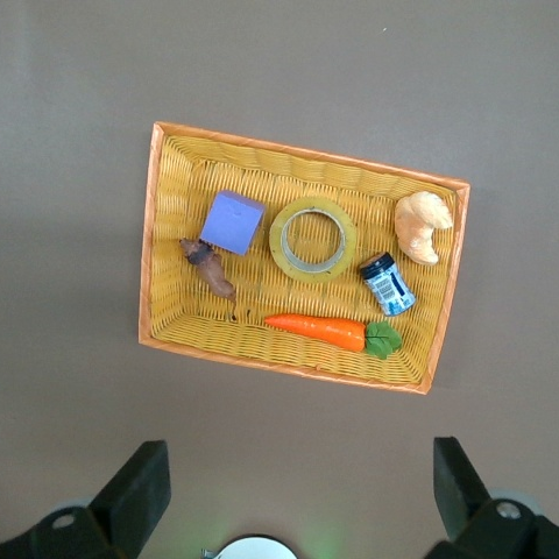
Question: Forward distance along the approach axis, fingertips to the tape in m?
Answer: Close to 0.429m.

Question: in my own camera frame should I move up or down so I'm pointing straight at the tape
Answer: Head up to aim at the tape.

